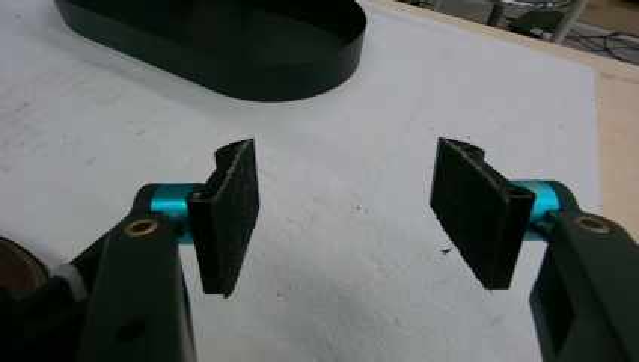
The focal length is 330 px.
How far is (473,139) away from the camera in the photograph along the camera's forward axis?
221 millimetres

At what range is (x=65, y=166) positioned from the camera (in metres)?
0.186

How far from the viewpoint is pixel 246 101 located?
233 millimetres

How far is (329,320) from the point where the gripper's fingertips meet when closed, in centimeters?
6.0

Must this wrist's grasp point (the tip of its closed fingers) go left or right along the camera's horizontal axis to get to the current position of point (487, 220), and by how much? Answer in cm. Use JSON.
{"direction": "right", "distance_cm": 3.3}

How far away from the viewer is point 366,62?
10.91 inches

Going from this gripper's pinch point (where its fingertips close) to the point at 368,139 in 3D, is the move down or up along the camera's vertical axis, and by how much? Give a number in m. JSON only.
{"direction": "up", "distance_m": 0.033}

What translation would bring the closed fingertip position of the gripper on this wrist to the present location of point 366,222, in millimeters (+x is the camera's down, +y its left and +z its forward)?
(16, -16, 61)

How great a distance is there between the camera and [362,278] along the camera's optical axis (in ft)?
0.502

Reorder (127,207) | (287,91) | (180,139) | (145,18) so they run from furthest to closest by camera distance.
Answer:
(145,18) → (287,91) → (180,139) → (127,207)

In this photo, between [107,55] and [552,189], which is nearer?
[552,189]

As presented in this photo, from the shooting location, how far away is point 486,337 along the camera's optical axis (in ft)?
0.456

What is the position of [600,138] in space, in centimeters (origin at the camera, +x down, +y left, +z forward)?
(-3.1, -20.8, 24.1)

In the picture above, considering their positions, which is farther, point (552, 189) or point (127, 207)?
point (127, 207)

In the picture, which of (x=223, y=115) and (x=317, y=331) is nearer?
(x=317, y=331)

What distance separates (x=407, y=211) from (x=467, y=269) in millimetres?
41

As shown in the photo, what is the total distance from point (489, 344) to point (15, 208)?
0.235 metres

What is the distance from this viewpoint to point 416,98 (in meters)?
0.248

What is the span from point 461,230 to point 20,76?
1.016 ft

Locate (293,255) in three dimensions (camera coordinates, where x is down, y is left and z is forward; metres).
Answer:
(0.036, 0.013, 0.159)

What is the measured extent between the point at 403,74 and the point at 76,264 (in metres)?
0.256

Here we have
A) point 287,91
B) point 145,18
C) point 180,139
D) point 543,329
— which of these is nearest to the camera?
point 543,329

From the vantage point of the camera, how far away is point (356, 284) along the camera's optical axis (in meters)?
0.151

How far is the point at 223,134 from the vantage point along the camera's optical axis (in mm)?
210

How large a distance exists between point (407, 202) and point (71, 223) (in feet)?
0.573

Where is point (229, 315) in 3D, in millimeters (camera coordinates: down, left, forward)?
(58, 38, 139)

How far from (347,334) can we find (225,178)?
0.300ft
